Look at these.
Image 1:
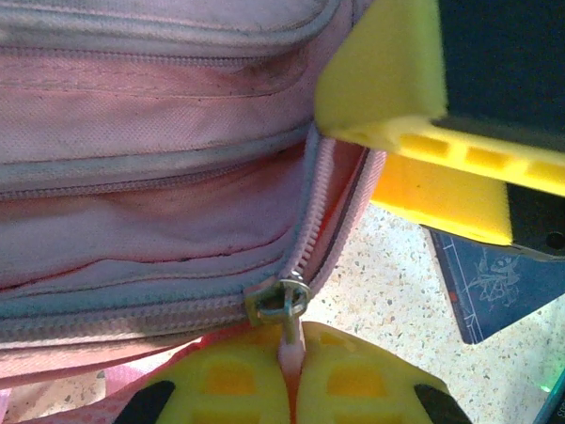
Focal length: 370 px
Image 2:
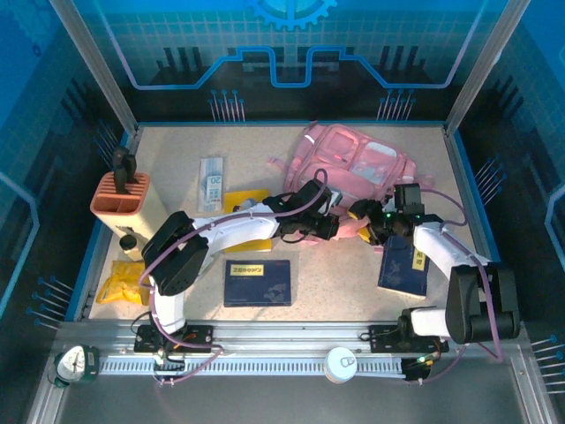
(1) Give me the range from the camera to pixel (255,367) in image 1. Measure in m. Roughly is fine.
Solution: 0.07
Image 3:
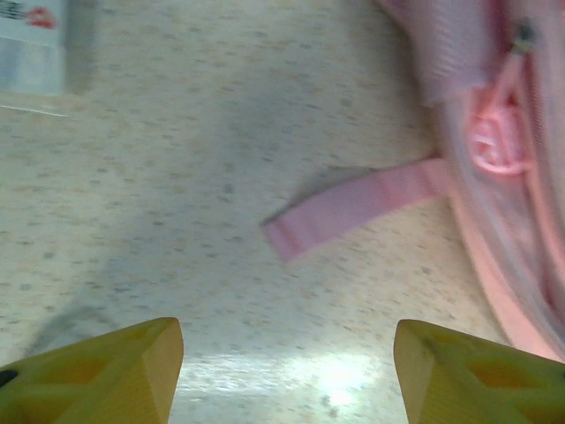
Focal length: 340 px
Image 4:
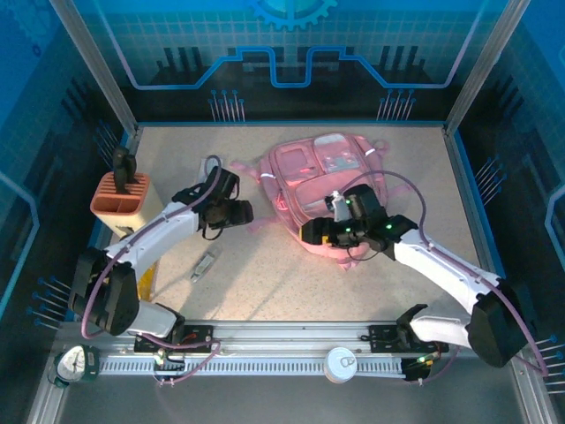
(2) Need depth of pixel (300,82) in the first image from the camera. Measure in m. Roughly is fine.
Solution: 0.11
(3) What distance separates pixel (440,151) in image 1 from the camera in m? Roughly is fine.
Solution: 0.07
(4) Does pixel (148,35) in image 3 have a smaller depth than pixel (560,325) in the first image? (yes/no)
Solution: Yes
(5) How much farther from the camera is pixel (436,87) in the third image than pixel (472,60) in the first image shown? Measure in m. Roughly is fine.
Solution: 0.11
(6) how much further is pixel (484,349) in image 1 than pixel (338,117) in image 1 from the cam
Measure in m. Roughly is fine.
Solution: 0.18
